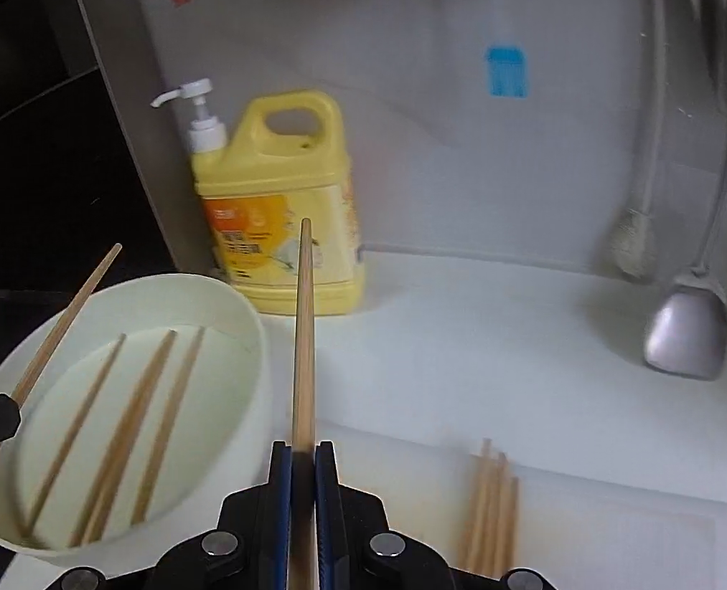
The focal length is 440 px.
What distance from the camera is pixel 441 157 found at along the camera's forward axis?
1.293ft

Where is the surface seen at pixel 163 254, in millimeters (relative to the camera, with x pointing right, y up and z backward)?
(-216, 49, -447)

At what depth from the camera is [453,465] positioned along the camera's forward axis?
286mm

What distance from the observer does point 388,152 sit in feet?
1.329

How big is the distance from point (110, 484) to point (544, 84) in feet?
1.559

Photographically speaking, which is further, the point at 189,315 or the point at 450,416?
the point at 189,315

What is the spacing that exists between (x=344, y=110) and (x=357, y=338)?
0.217 m

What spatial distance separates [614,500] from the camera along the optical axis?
244 mm

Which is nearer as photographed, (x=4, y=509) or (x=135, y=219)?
(x=4, y=509)

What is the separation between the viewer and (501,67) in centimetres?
27.5

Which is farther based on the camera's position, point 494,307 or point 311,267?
point 494,307

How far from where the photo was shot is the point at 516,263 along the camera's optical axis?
43.0 cm

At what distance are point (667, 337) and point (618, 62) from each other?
0.235 metres

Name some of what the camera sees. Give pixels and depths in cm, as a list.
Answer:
- bowl (251, 327): 33.5 cm
- cutting board (657, 513): 23.0 cm

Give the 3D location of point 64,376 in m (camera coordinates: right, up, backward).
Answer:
(-0.306, -0.077, -0.375)

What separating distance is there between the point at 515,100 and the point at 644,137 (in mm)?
121

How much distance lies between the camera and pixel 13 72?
33.0 centimetres

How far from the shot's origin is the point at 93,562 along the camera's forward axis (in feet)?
0.618
